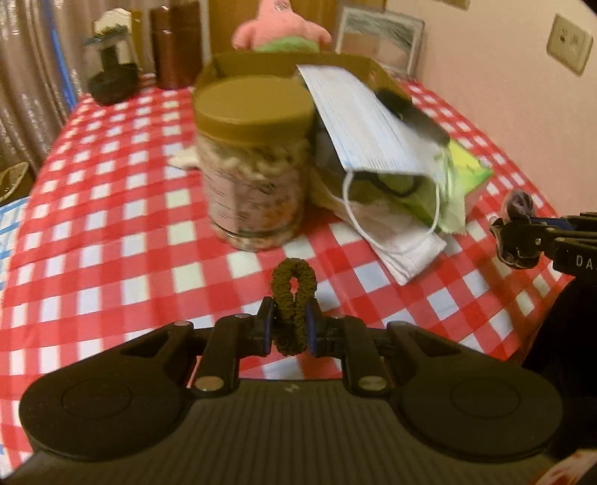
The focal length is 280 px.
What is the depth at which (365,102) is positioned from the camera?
21.5 centimetres

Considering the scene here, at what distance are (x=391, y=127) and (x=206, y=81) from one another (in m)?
0.351

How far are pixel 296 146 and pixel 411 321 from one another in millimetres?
176

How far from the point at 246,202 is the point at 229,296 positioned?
0.084m

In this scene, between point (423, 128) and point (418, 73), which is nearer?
point (423, 128)

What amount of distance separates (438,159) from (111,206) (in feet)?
1.175

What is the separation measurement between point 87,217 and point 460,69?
2.454 ft

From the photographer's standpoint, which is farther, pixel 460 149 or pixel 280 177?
pixel 460 149

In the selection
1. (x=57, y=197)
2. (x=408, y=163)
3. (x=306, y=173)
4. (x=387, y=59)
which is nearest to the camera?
(x=408, y=163)

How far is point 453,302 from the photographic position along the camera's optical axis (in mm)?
233

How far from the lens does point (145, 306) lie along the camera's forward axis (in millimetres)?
219

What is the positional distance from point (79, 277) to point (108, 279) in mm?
41

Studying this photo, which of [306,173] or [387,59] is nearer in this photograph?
[306,173]

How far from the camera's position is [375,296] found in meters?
0.239

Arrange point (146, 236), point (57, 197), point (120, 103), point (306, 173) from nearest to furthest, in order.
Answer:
1. point (306, 173)
2. point (146, 236)
3. point (57, 197)
4. point (120, 103)

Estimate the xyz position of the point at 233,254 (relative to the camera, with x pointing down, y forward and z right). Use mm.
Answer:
(17, 262, -55)

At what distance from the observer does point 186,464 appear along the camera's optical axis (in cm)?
3.4

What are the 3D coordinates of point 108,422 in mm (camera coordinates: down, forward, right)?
(39, 39, -39)

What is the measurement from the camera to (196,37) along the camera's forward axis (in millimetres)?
439

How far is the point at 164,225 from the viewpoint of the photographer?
277 mm

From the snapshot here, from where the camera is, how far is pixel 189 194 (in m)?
0.308

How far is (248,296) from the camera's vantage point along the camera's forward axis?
0.237 metres

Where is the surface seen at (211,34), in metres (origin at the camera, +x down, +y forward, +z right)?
(-0.507, 0.543, -0.201)
